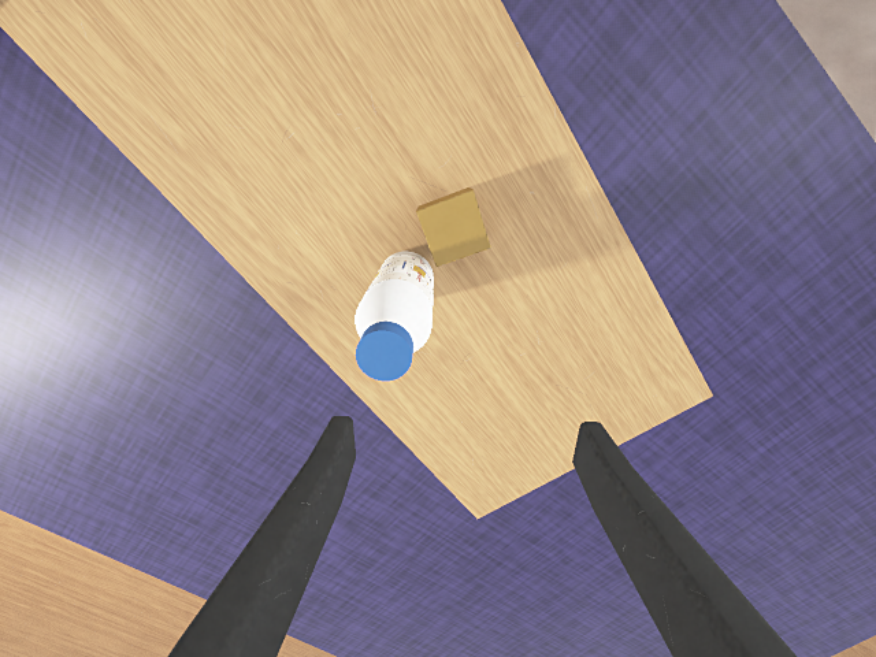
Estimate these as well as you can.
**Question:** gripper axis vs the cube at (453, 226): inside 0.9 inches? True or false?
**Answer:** False.

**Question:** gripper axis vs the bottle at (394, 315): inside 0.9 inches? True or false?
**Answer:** False.

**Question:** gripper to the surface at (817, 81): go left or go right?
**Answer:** From what I can see, right.

